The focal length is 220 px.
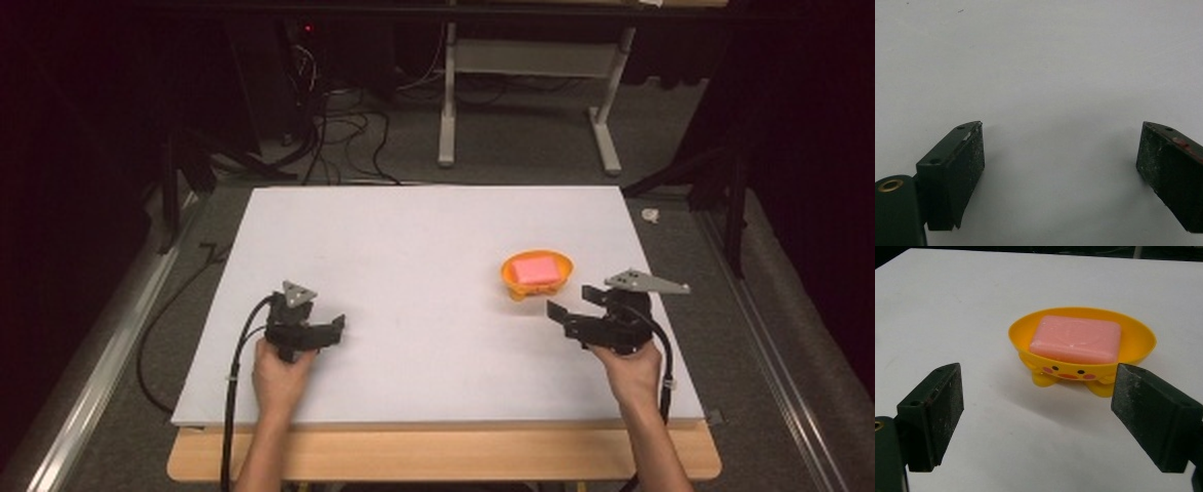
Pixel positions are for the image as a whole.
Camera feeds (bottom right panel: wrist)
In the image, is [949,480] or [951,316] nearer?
[949,480]

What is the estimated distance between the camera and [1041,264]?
412mm

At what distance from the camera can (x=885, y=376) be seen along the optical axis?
27.5cm

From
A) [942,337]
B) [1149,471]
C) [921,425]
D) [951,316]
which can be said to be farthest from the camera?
[951,316]

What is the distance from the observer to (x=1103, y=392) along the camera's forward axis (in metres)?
0.22

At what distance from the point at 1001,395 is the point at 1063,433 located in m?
0.08

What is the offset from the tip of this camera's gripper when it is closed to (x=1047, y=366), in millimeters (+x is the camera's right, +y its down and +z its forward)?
(8, -9, 80)

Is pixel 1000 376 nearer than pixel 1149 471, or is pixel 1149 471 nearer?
pixel 1149 471

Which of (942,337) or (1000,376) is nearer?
(1000,376)

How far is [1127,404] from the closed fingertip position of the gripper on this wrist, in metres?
0.04

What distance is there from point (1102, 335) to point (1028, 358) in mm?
68

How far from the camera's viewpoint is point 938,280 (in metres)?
0.42

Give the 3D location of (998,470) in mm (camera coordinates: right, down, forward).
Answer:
(-35, 87, 188)

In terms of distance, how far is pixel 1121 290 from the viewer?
1.086 feet

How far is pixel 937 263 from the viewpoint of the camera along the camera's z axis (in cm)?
47.9

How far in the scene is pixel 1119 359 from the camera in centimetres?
21.0

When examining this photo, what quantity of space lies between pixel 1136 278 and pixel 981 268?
0.912 ft

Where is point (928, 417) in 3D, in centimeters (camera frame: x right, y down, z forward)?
(-3.4, 1.5, 6.7)

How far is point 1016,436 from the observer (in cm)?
20.6

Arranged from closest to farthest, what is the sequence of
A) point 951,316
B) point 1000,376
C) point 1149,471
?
1. point 1149,471
2. point 1000,376
3. point 951,316

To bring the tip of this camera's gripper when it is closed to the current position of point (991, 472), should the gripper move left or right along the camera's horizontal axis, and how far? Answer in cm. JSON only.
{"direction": "left", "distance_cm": 4.0}

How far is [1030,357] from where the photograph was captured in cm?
19.4

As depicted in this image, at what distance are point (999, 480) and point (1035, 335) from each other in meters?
0.13

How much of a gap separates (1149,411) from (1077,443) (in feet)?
0.41

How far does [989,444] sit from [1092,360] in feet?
0.39

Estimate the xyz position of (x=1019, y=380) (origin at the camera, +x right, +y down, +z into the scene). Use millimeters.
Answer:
(-21, 13, 247)

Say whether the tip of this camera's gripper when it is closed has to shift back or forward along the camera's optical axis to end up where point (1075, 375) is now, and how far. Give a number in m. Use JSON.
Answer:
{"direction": "forward", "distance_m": 0.077}
